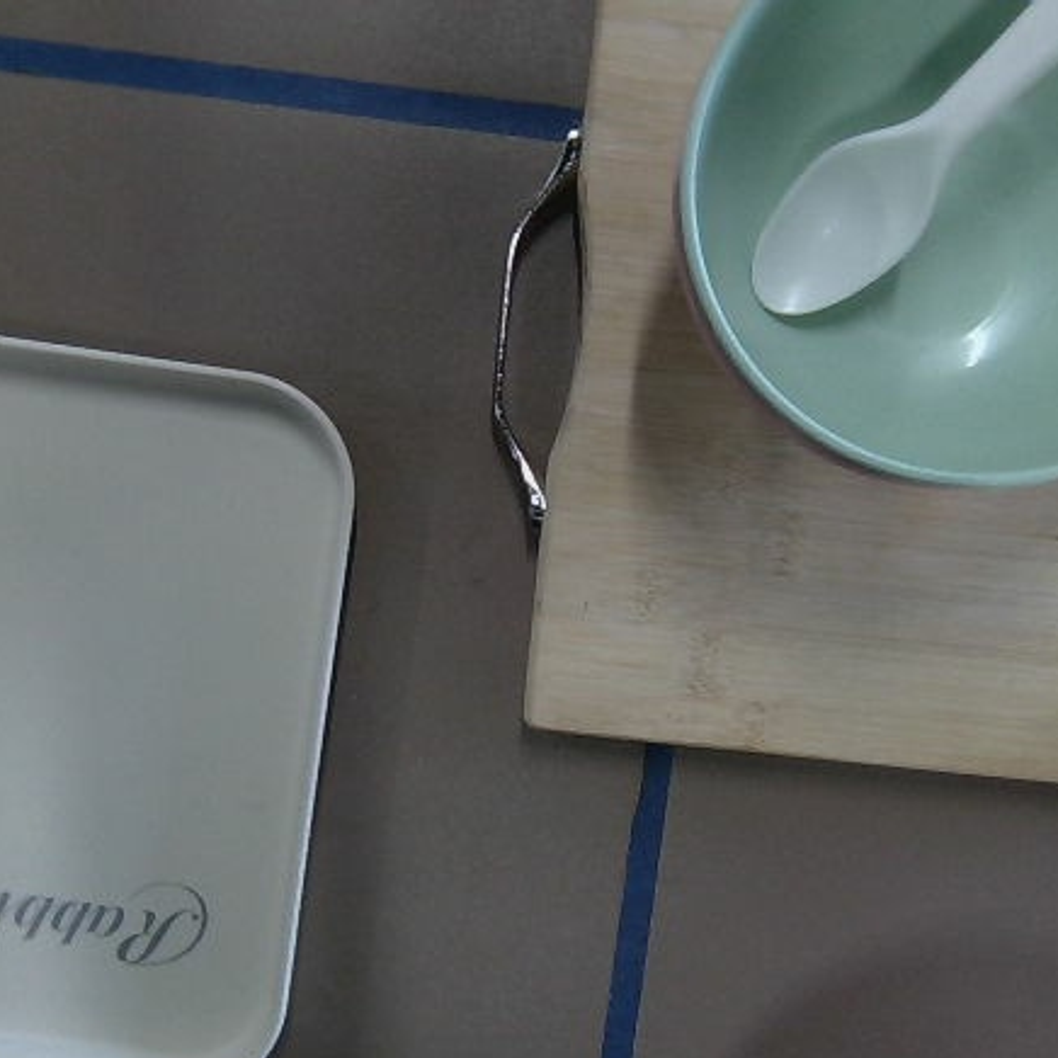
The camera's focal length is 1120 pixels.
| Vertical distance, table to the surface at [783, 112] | 46mm |
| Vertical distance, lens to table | 338mm |
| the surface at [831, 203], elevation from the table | 42mm |
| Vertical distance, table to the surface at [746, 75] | 67mm |
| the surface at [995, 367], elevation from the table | 37mm |
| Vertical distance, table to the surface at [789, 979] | 0mm |
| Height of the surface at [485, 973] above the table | 0mm |
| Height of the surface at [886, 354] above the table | 28mm |
